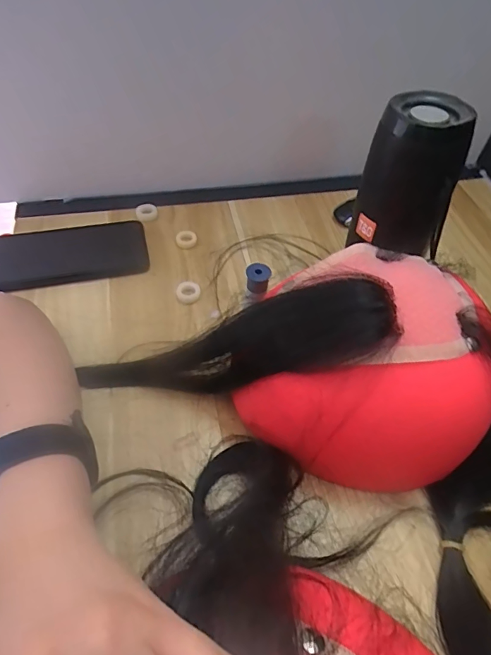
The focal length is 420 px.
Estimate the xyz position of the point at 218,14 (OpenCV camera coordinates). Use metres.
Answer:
(-0.015, -0.177, 0.237)

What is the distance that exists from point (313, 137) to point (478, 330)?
1.027 ft

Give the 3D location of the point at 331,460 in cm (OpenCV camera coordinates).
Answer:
(5.5, 8.5, 26.8)

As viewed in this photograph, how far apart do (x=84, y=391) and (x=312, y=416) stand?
19.5 cm

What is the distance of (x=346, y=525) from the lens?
28.4cm

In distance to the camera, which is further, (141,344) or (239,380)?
(141,344)

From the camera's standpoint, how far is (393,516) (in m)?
0.294

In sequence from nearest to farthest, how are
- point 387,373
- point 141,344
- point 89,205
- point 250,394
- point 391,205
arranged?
1. point 387,373
2. point 250,394
3. point 391,205
4. point 141,344
5. point 89,205

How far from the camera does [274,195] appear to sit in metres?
0.538

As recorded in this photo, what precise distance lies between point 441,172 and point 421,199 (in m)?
0.022

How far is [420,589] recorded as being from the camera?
27.0 centimetres

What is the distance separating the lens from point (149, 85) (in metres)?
0.324

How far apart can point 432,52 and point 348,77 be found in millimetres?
99

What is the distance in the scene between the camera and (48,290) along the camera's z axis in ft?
1.369

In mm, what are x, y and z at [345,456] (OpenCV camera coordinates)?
(63, 81, 264)

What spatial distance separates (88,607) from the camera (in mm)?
142

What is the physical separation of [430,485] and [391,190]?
0.221m

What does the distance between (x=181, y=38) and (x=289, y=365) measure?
21.1 centimetres

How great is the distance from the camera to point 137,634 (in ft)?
0.461

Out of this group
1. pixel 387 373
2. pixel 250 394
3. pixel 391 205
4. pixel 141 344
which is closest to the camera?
pixel 387 373

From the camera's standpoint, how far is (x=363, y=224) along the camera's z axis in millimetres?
352

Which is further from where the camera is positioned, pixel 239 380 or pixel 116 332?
pixel 116 332

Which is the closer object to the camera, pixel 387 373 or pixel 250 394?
pixel 387 373
